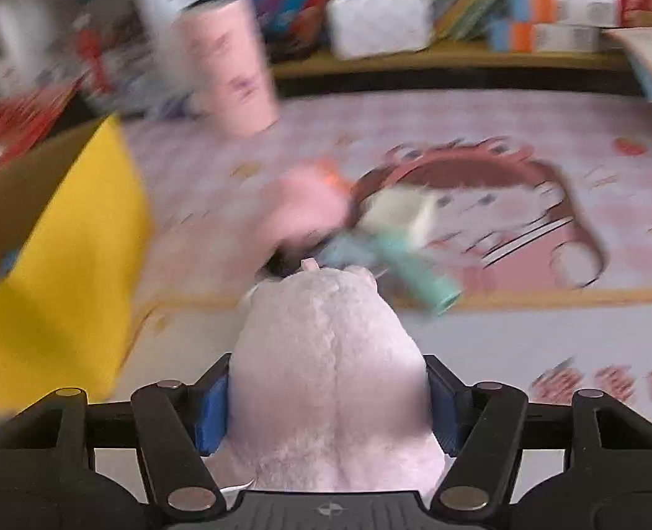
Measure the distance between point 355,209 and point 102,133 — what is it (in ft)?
0.74

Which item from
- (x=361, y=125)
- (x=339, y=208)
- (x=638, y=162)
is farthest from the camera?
(x=361, y=125)

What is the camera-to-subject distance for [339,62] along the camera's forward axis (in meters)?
0.57

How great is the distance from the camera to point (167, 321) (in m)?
0.33

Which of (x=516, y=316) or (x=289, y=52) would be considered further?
(x=289, y=52)

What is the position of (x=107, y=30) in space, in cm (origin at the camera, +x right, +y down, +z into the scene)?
(-44.6, -47.3, 77.9)

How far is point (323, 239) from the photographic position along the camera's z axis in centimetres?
30.6

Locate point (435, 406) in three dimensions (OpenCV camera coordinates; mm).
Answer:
(28, 37, 113)

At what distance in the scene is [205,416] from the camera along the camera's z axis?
0.10m

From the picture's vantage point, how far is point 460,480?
0.06 meters

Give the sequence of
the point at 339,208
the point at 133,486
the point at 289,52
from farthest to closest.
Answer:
the point at 289,52 > the point at 339,208 > the point at 133,486

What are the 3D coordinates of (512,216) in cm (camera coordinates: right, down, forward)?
(15.0, -3.8, 35.1)

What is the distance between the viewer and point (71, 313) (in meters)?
0.26

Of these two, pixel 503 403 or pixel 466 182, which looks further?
pixel 466 182

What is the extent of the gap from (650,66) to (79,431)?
505mm

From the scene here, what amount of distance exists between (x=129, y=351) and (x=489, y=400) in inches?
11.52

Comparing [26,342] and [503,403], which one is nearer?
[503,403]

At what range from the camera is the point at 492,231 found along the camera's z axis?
34.3 cm

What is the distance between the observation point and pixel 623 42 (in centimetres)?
38.9

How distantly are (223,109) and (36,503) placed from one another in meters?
0.52

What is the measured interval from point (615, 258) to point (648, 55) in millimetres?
245

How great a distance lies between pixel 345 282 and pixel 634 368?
0.693 ft

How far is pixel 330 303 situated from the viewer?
0.13m
